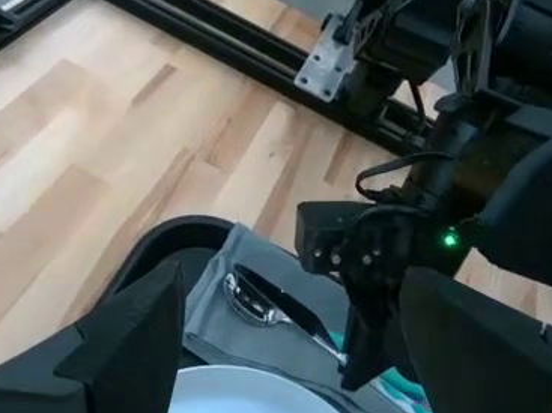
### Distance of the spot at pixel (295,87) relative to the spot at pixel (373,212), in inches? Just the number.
12.6

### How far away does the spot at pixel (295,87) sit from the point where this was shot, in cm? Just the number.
58.1

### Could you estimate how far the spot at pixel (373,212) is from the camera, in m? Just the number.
0.297

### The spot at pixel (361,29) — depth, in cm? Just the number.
54.8

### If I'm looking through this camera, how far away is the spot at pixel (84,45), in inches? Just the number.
20.5

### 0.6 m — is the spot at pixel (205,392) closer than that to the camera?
yes

